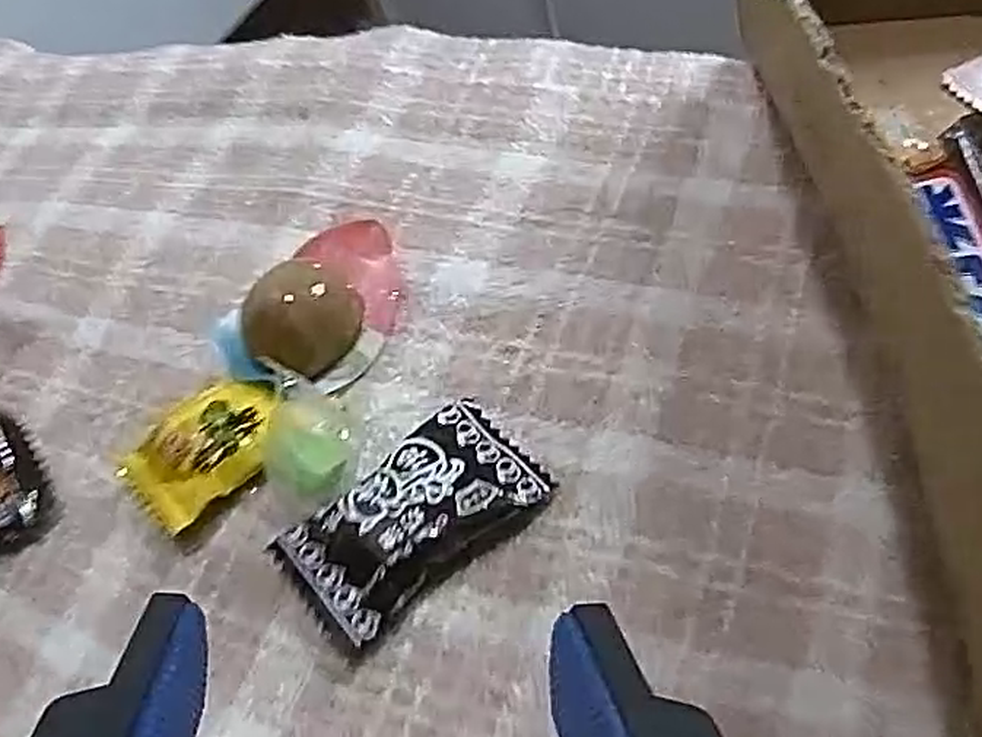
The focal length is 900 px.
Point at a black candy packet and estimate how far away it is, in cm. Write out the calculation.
Location: (455, 482)
Opposite edges: (310, 602), (512, 441)
Span in the image = sqrt((512 - 310)^2 + (602 - 441)^2) = 258 px
Physical span: about 4.9 cm
Depth = focal length * physical span / span in the image = 900 * 4.9 / 258 = 17.1 cm
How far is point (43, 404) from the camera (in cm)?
22.3
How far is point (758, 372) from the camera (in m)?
0.169
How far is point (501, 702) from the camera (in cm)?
14.8
